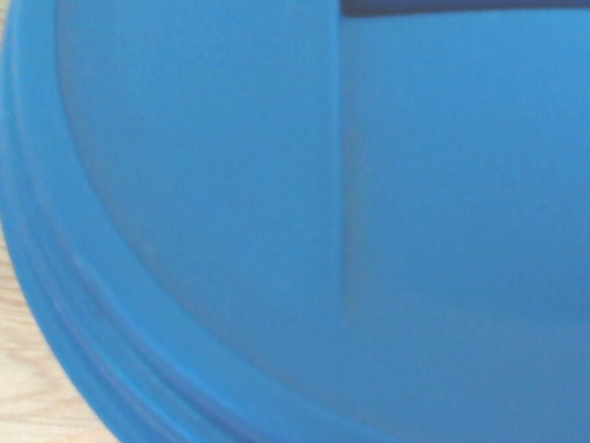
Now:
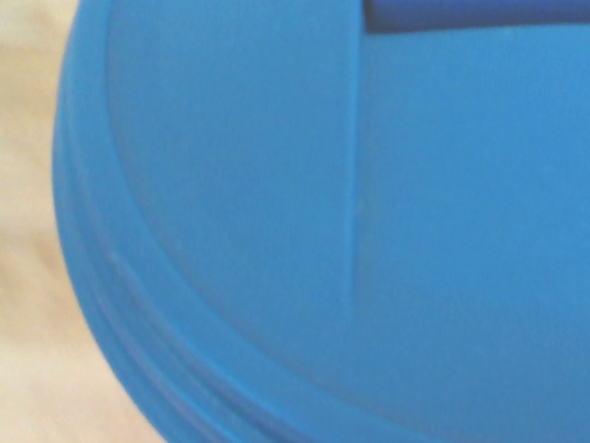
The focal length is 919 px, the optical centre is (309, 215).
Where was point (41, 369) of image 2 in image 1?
out of view
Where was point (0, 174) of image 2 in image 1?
[0, 389]
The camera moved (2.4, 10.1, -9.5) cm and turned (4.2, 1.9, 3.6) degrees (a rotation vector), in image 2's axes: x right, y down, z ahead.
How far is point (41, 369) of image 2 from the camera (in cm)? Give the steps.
In image 1: out of view, so can't triangulate
Estimated depth ≈ 33.7 cm
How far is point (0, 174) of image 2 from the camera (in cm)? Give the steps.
In image 1: (0, 389)
Lens distortion: small
With the camera's turn undone = (0, 389) rotated by (-4.2, -1.9, -3.6) degrees = (-26, 483)
Parallax in y = 483 − 174 = 309 px
Pixels from centre = 483 − 215 = 268 px
Depth = (focal length × move down − pixels from centre × move ahead) / parallax = (919 × 10.1 − 268 × (-9.5)) / 309 = (9281.9 − (-2546)) / 309 = 11827.9 / 309 = 38.3 cm
